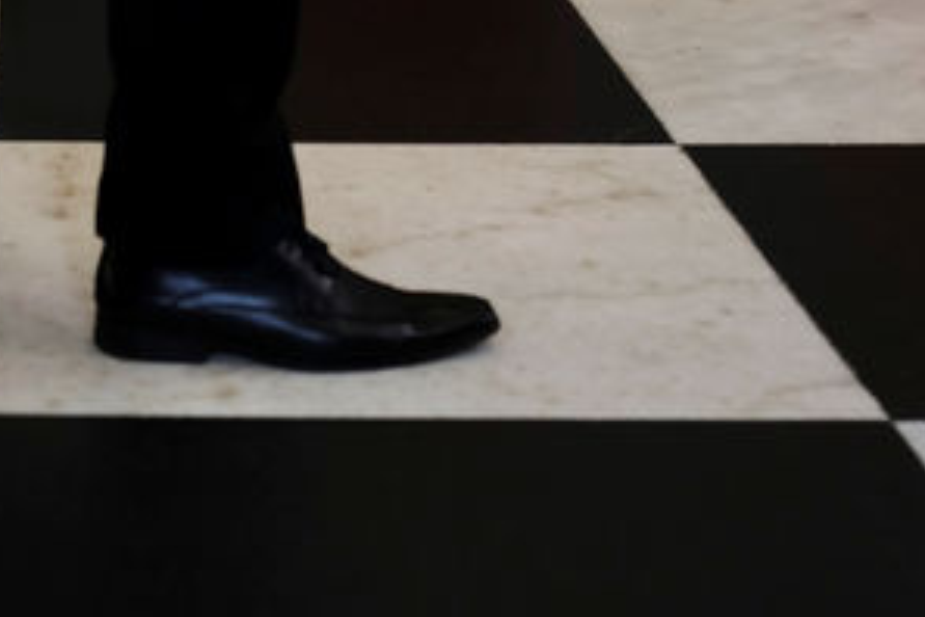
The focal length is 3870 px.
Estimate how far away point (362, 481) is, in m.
2.596
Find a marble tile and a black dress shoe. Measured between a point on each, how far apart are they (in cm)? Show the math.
Marble tile: pixel (437, 219), depth ≈ 307.4 cm
Black dress shoe: pixel (278, 313), depth ≈ 274.6 cm
Gap across the image ≈ 15.1 cm
Depth gap = 307.4 − 274.6 = 32.8 cm
Total distance = √(gap across the image² + depth gap²) = √(15.1² + 32.8²) = 36.1 cm
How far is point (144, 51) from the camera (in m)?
2.660
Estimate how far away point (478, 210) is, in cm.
309.6
